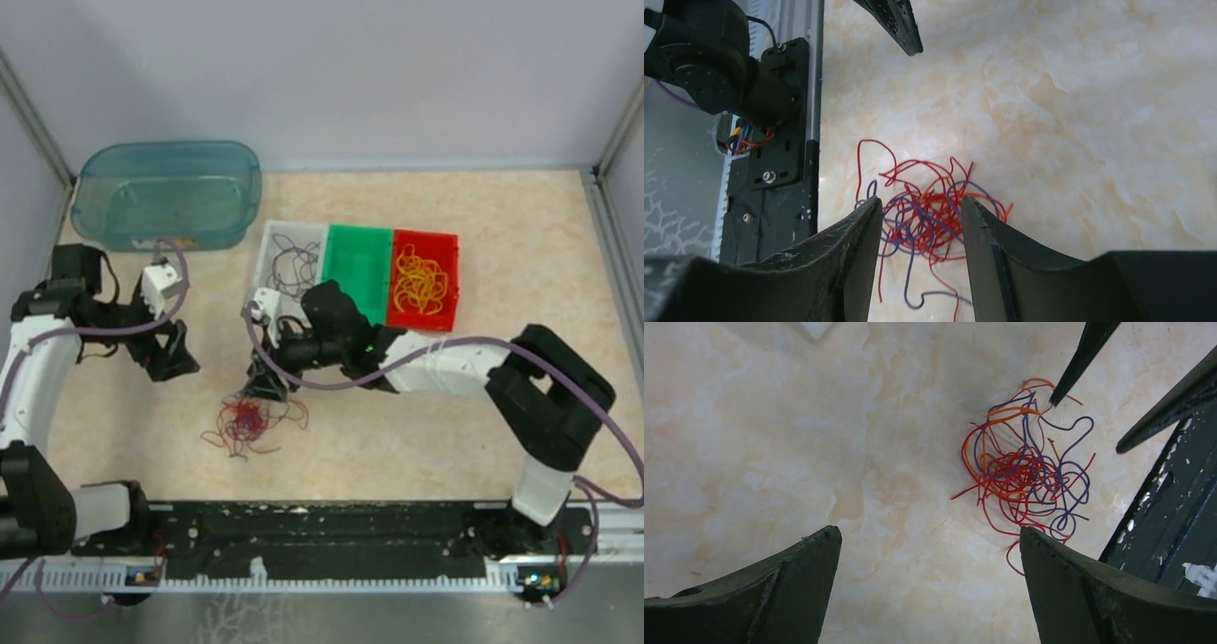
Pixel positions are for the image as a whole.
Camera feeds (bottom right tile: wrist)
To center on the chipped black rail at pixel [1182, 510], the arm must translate right.
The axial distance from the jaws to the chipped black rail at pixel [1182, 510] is 12.0 centimeters.
